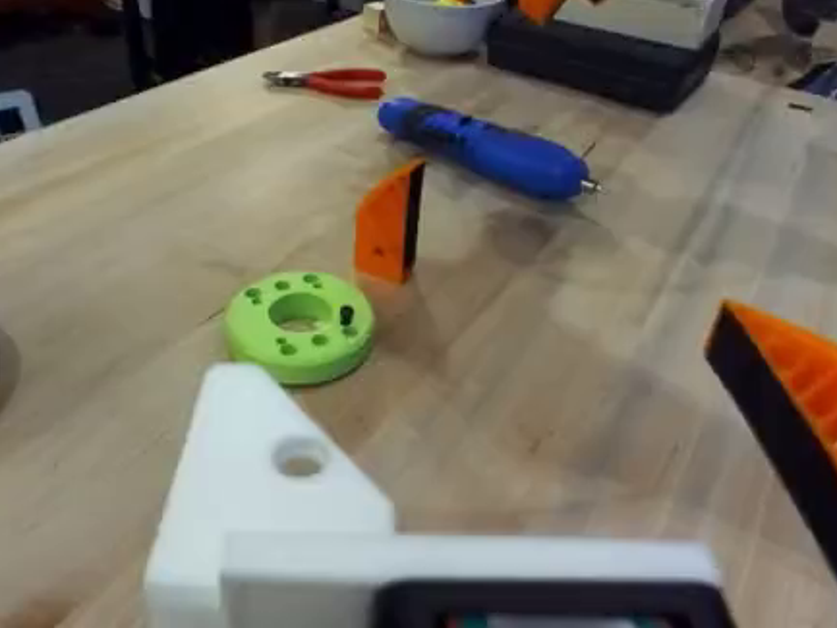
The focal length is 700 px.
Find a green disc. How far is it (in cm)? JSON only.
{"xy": [298, 321], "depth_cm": 44.2}
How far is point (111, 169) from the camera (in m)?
0.599
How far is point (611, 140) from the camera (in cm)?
70.0
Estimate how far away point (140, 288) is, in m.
0.467
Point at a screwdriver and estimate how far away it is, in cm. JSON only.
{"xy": [507, 155], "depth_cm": 58.4}
